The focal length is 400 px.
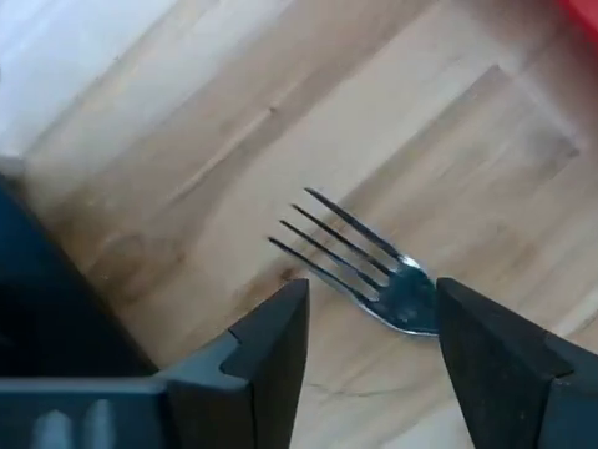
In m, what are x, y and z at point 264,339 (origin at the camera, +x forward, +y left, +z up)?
(0.070, 0.006, -0.020)

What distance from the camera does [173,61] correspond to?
16.0 centimetres

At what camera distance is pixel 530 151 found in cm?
13.4

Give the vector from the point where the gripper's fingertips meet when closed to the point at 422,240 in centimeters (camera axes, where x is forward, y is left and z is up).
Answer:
(3.2, -2.3, 1.4)

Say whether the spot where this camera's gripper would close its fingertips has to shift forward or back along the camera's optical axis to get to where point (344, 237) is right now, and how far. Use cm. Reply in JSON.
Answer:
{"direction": "forward", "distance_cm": 3.8}

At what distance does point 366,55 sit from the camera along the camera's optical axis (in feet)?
0.480

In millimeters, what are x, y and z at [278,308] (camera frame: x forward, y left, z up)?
(84, 4, -17)

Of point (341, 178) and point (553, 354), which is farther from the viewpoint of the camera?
point (341, 178)

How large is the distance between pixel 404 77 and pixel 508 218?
63 millimetres

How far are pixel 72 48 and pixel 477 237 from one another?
0.562 ft

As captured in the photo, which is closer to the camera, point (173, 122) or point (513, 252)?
point (513, 252)

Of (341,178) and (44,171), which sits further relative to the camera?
(44,171)

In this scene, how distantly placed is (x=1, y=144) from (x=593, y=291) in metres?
0.229

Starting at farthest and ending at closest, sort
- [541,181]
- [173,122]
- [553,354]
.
1. [173,122]
2. [541,181]
3. [553,354]

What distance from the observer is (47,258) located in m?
0.148

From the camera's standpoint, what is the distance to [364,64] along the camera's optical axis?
14.6 centimetres

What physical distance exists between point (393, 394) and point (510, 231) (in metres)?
0.071

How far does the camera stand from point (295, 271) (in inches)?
5.83

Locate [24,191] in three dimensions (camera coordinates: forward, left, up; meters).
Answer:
(0.169, 0.107, 0.013)

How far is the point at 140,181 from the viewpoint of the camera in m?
0.160

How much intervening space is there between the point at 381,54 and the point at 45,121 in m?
0.133

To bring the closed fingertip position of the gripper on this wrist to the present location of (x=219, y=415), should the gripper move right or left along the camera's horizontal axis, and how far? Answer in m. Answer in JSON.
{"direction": "left", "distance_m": 0.030}

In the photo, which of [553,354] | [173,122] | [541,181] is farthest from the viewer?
[173,122]

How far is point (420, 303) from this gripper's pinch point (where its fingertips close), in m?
0.038

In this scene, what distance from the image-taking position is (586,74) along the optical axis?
131 millimetres

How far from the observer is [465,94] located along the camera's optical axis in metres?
0.139

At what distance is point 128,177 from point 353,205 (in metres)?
0.087
